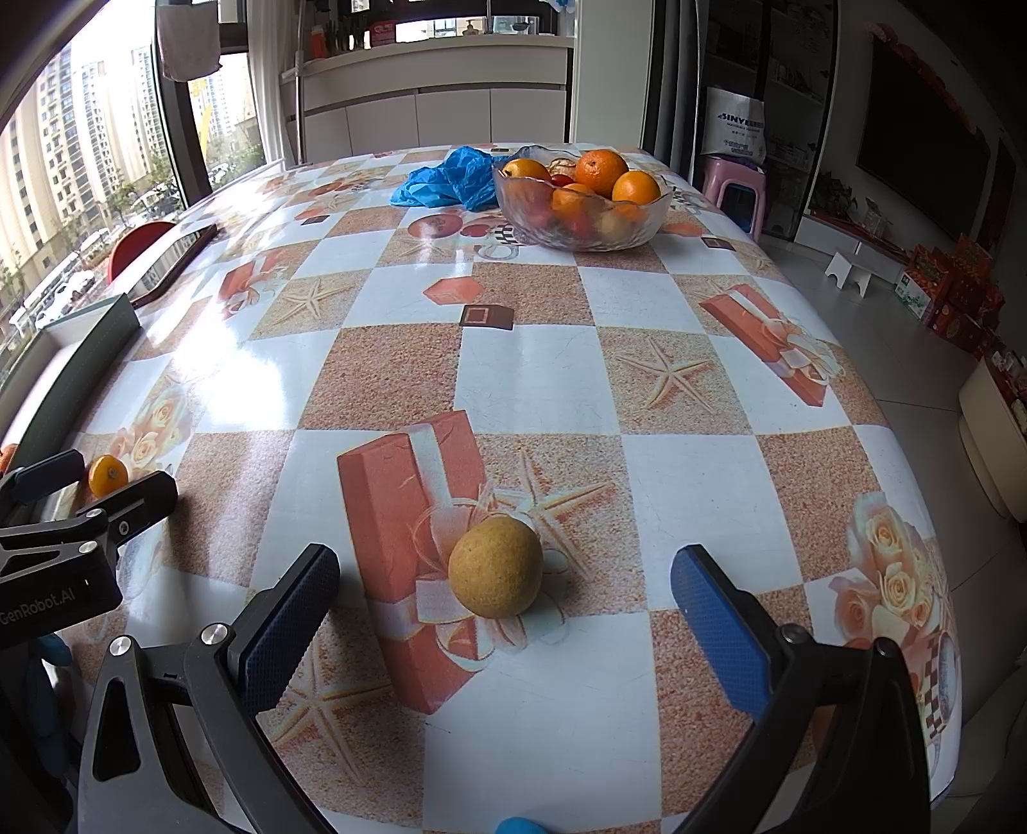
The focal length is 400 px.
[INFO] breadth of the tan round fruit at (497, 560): 2.4 centimeters.
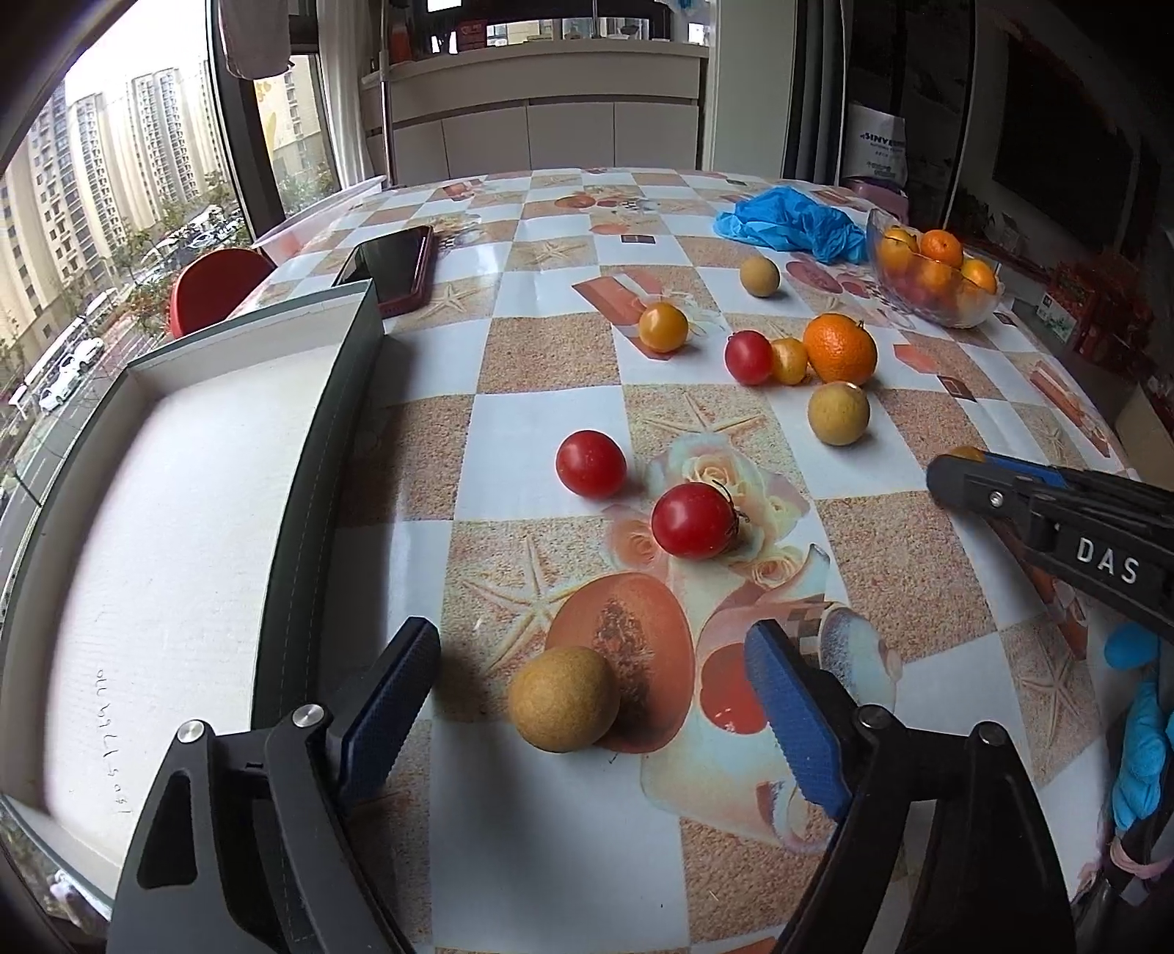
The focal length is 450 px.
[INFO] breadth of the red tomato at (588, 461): 2.3 centimeters.
